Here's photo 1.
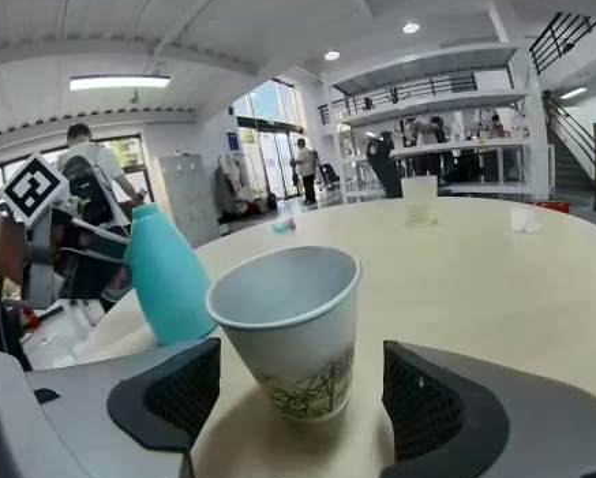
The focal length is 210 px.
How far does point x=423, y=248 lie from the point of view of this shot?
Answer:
11.7 in from the camera.
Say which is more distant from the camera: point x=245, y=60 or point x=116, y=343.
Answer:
Point x=245, y=60 is further.
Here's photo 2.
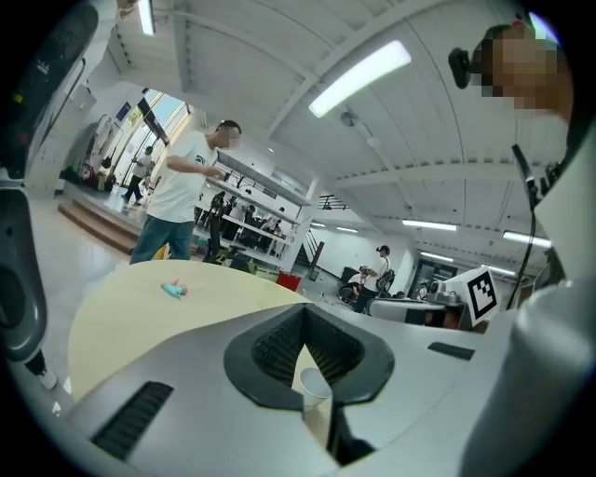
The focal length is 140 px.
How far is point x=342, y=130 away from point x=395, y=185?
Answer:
My estimate is 60.2 in.
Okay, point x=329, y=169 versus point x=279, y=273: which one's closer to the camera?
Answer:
Point x=279, y=273 is the nearer one.
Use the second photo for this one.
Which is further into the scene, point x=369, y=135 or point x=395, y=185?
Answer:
The farther one is point x=395, y=185.
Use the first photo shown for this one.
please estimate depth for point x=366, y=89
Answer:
That's 82.0 in.
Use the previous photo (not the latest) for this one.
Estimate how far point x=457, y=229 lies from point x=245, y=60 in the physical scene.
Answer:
That's roughly 141.6 in.
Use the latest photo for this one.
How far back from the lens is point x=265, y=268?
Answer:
It's roughly 93.6 in from the lens.
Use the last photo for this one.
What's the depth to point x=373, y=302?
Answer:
It's roughly 6.5 in from the lens.
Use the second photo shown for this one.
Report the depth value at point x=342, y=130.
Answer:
Point x=342, y=130 sits about 70.2 in away.
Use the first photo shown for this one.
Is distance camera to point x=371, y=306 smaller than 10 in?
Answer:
yes
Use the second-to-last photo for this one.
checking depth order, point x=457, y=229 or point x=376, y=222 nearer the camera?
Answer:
Point x=457, y=229.
